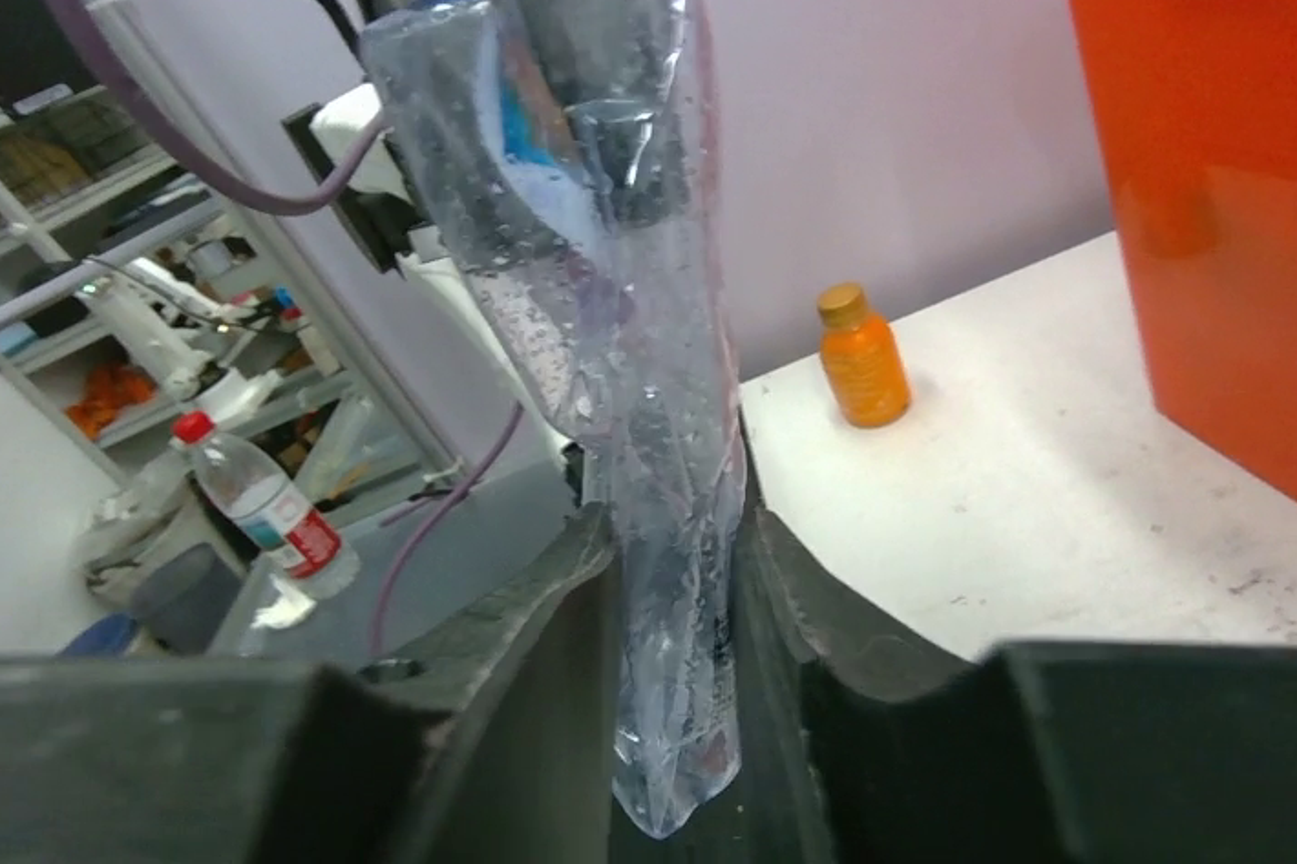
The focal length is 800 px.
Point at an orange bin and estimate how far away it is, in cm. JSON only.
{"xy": [1283, 97], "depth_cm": 33.3}
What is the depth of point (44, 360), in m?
2.420
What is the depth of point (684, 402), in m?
0.125
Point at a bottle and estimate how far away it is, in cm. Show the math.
Pixel: (251, 488)
Opposite edges: (180, 418), (347, 585)
Apparent size = √((347 − 180)² + (585 − 418)²) = 236 px
Actual size ≈ 22.5 cm
Distance from the camera = focal length × actual size / apparent size = 800 × 22.5 / 236 = 76.3 cm
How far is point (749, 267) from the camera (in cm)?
80.9
